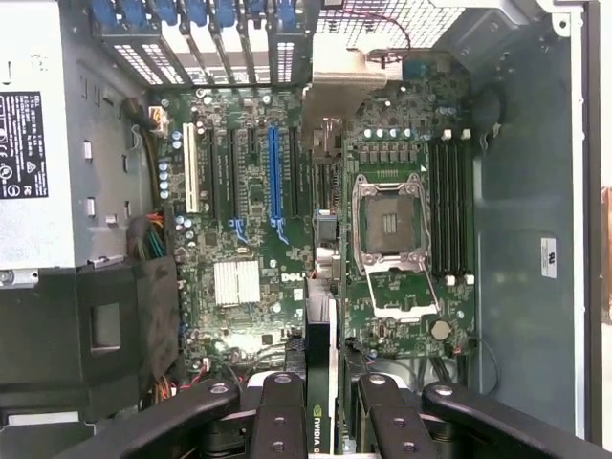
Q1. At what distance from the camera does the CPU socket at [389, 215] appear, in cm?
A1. ~39 cm

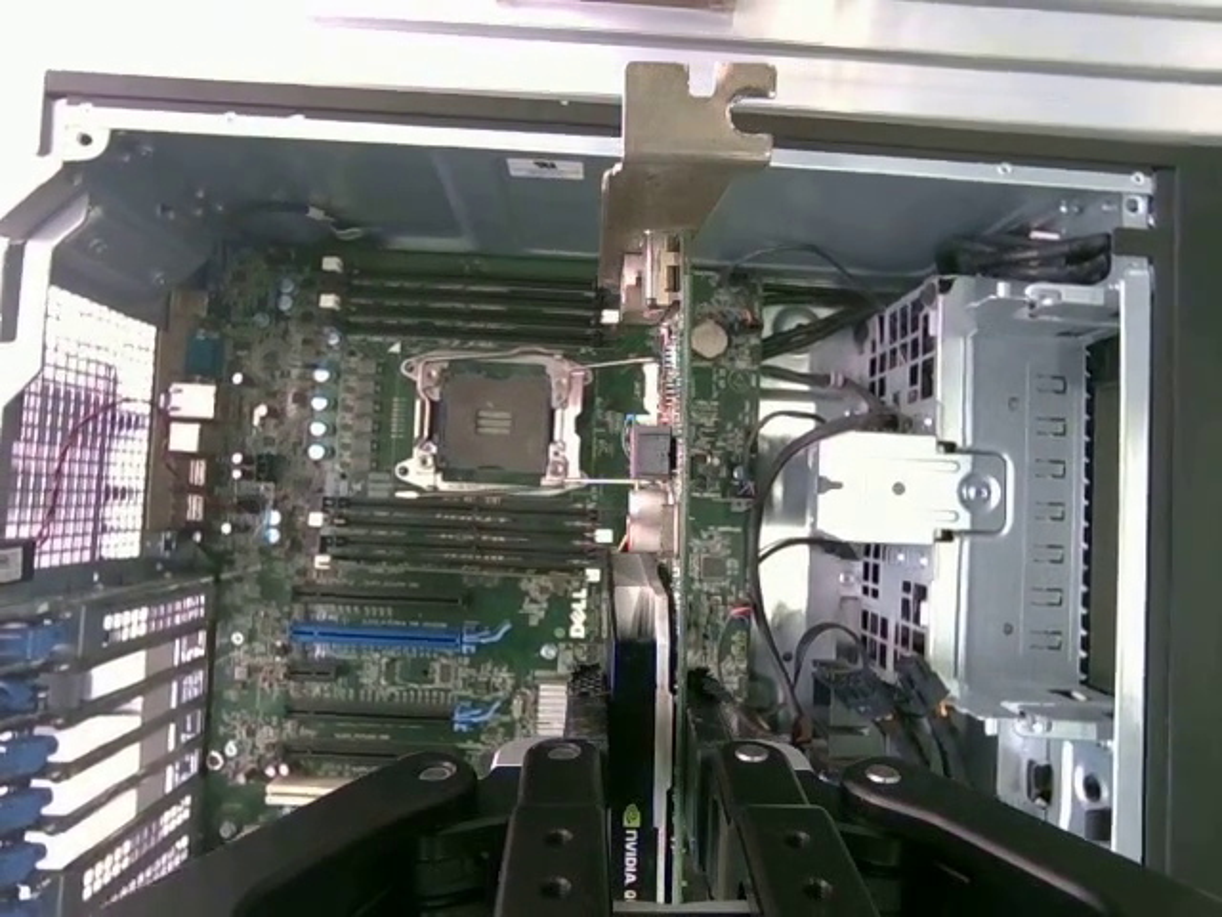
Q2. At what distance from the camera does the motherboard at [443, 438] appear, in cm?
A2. ~40 cm

